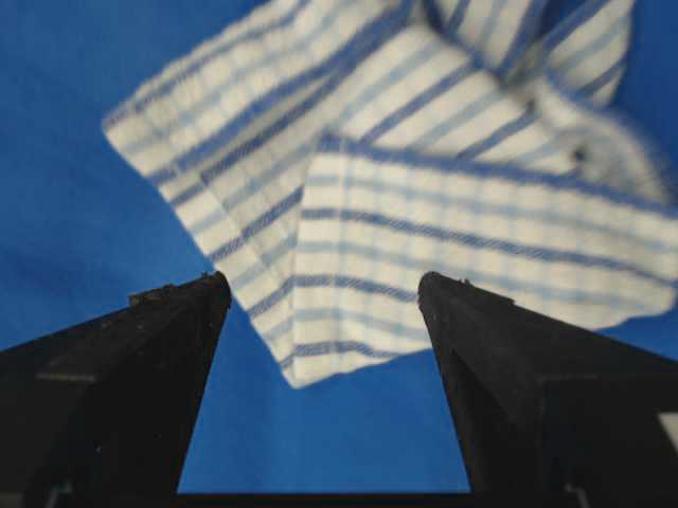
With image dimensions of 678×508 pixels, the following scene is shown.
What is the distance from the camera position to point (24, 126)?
0.283 m

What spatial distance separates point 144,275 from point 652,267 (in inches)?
8.01

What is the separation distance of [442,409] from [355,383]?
39 millimetres

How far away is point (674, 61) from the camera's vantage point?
0.294 m

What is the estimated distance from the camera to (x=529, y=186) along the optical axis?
0.267m

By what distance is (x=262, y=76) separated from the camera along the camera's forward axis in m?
0.281

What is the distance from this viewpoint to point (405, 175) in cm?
27.4

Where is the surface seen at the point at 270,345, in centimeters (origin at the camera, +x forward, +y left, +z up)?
(28.7, 2.7, -3.4)

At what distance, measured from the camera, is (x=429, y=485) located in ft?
0.965

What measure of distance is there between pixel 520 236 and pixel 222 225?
0.393 feet

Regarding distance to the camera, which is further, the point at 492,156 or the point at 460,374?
the point at 492,156

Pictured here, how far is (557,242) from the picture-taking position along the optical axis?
0.267m

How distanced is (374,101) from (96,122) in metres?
0.114

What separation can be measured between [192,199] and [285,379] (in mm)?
85

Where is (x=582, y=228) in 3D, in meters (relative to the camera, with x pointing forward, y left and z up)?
(0.266, -0.096, 0.014)

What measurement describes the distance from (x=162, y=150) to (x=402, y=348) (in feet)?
0.418

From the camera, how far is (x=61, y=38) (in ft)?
0.928

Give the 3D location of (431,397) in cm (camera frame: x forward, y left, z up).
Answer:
(29.3, -4.1, -5.7)

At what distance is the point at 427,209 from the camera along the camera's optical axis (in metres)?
0.273

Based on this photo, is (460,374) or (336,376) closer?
(460,374)
